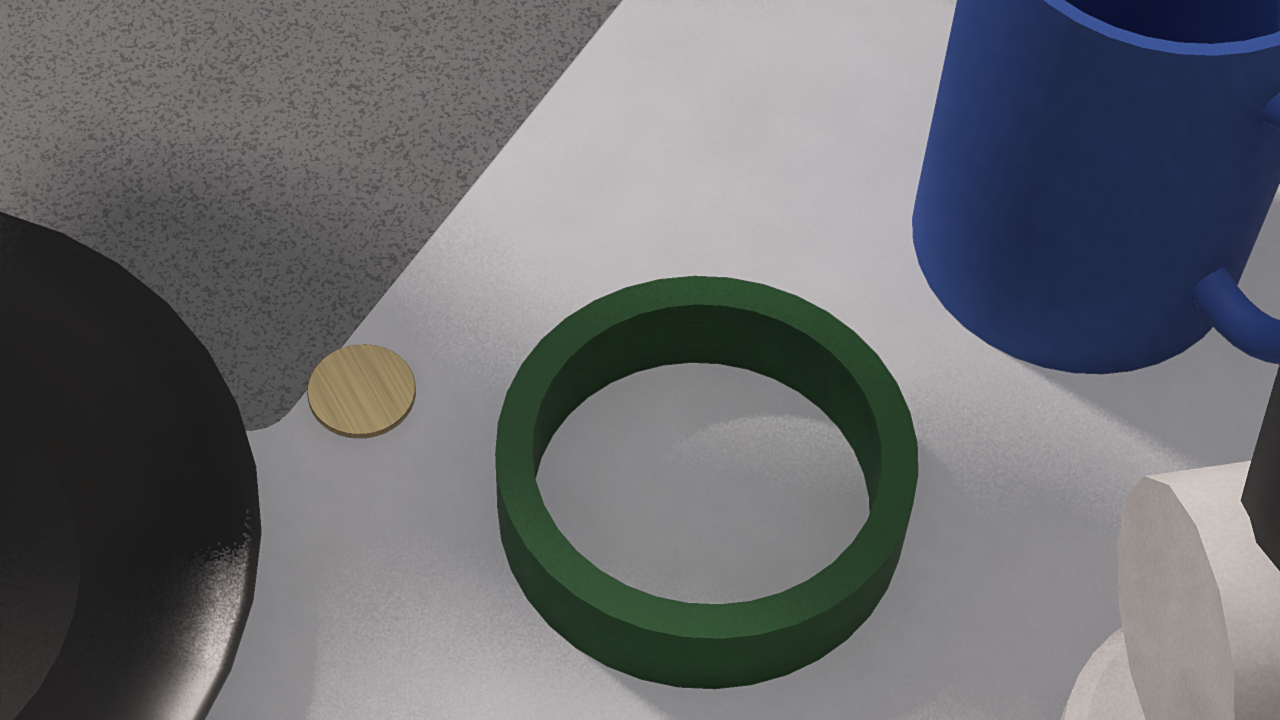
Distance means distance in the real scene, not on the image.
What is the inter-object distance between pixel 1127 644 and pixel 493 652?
0.470 ft

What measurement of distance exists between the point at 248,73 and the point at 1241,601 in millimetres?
311

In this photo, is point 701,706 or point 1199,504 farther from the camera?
point 701,706

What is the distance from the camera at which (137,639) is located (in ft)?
1.646

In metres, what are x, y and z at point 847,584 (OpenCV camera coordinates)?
(0.044, 0.047, 0.500)

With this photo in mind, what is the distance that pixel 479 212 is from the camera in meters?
0.581

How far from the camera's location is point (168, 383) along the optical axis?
531 millimetres

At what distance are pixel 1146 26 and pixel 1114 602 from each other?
141 mm

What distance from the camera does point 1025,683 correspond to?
0.515 metres

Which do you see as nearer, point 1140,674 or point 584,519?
point 1140,674

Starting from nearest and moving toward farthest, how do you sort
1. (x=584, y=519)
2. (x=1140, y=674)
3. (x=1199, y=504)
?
(x=1199, y=504), (x=1140, y=674), (x=584, y=519)

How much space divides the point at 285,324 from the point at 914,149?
0.532 ft

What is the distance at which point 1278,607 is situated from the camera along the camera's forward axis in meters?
0.390

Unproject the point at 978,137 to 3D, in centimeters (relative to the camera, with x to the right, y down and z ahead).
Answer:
(7.4, -4.8, 51.8)

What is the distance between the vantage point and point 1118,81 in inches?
18.72

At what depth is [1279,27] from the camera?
53.5 centimetres

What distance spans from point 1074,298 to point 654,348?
0.315 ft

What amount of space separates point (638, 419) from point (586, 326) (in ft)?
0.094

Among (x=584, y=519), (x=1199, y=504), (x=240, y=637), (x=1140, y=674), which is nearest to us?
(x=1199, y=504)

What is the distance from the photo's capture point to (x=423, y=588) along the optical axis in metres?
0.523

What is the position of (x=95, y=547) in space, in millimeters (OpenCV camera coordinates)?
(-119, 41, 520)

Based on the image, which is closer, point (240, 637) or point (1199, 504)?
point (1199, 504)

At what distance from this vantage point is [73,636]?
509 mm
